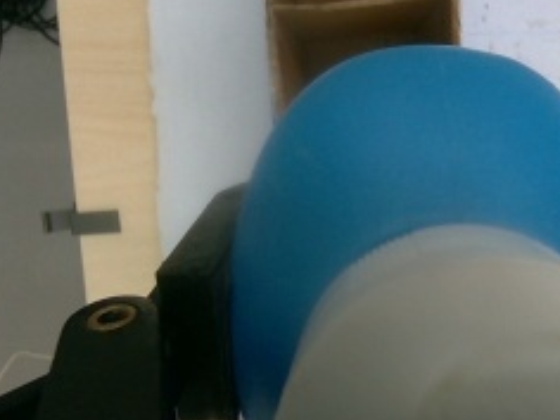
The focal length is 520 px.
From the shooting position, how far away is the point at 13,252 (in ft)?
4.157

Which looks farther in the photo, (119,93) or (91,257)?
(91,257)

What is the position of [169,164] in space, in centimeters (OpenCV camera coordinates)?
(-9.4, -4.0, 47.1)

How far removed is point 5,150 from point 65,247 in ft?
0.817

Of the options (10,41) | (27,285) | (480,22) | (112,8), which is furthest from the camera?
(27,285)

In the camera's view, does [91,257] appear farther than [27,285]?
No

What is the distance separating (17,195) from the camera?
124.2cm

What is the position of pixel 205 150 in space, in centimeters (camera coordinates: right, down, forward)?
(-6.3, -5.2, 46.2)

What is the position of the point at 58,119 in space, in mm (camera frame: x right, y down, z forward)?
(-474, -198, 1193)

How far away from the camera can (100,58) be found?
0.474m

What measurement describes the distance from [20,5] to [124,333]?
4.171 feet

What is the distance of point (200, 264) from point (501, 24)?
15.72 inches

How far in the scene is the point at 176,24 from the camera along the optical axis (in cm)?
44.7

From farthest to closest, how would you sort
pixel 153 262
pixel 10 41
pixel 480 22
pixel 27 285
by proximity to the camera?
1. pixel 27 285
2. pixel 10 41
3. pixel 153 262
4. pixel 480 22

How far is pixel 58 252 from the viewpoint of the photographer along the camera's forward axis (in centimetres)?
124.6

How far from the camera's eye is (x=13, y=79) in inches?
47.03

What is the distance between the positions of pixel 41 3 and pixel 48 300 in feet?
2.136

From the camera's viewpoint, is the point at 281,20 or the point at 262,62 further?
the point at 262,62

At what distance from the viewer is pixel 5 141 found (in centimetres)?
122.5

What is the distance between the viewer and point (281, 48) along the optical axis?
0.288 meters

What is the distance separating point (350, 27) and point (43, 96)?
3.368ft

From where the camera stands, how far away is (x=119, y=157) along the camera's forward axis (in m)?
0.488

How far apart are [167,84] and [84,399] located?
41.7 cm
